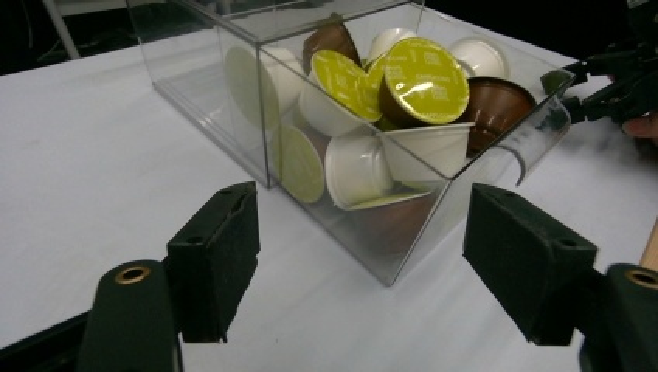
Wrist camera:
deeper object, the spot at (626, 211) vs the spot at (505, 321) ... spot at (626, 211)
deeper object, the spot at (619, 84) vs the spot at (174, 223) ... spot at (619, 84)
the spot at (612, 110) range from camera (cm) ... 35.4
